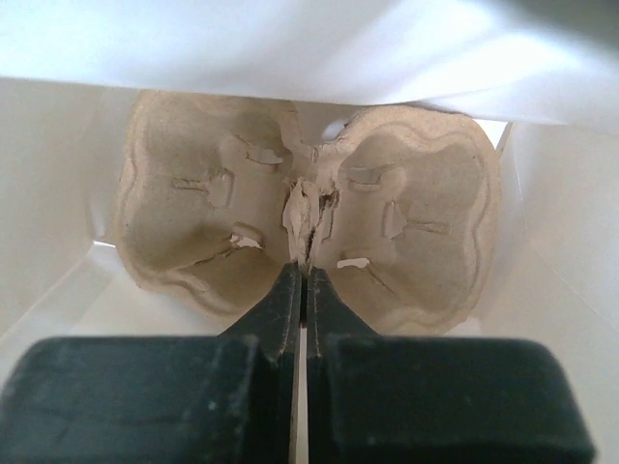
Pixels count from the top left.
Question: Could you estimate how much farther the point at <419, 204> is from the camera than the point at <321, 320>? No need to be exact. Say it as you would aloud.
Answer: four inches

Question: Distance between the point at <440, 248> and the point at <313, 335> please
No need to be exact. Say it as you would aloud.
Answer: five inches

Question: For this image, determine the depth of the point at <186, 200>. No need to be exact. Say it as you would aloud.
Answer: eight inches

Question: Depth estimate for the point at <313, 335>, please. No need to be exact. Say it as you would aloud.
Answer: three inches

Question: Distance of the point at <440, 248> from the lens? No need to be exact. Say it as you would aloud.
Answer: seven inches

